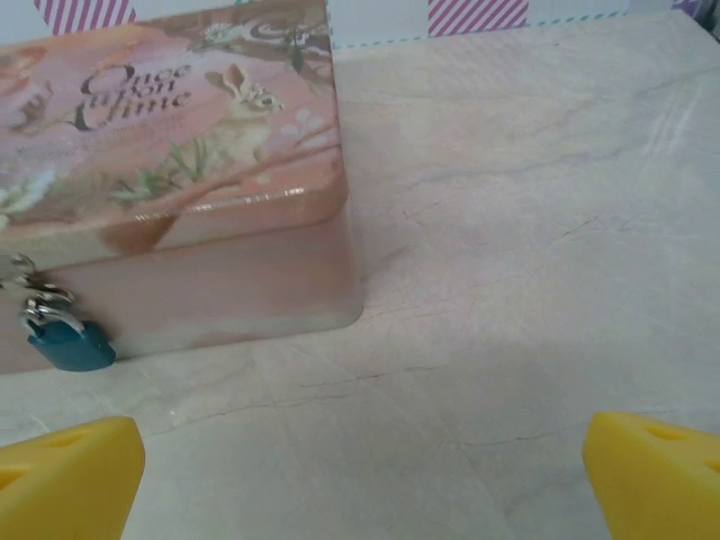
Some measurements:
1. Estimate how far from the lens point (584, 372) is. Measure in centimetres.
Roughly 17.9 centimeters
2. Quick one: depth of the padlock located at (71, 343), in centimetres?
Roughly 18.0 centimeters
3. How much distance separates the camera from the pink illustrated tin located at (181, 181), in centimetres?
Roughly 15.0 centimeters
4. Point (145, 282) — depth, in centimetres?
Roughly 16.8 centimeters
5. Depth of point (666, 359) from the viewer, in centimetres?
Roughly 17.9 centimeters
